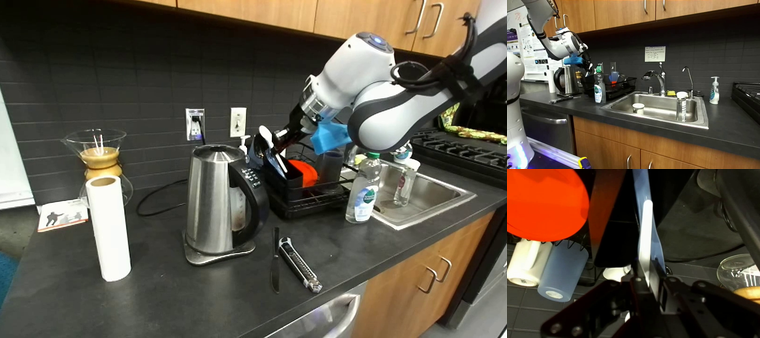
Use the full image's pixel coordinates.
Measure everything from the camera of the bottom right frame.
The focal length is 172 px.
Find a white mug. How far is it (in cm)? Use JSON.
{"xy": [527, 263], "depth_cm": 34.3}
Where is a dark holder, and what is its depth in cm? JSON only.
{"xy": [615, 246], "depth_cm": 22.3}
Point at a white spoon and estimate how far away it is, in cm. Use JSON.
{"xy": [646, 230], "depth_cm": 14.5}
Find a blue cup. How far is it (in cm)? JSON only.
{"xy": [562, 270], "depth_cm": 35.9}
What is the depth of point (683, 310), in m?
0.093
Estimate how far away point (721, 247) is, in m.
0.481
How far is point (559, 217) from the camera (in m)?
0.288
